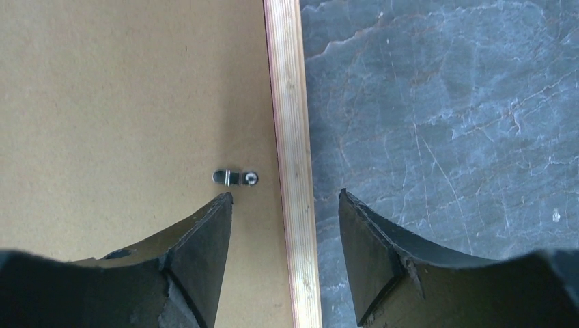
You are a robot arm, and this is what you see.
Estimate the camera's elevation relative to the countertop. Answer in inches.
Around 6.1 inches
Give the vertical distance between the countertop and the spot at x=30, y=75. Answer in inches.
Around 0.0 inches
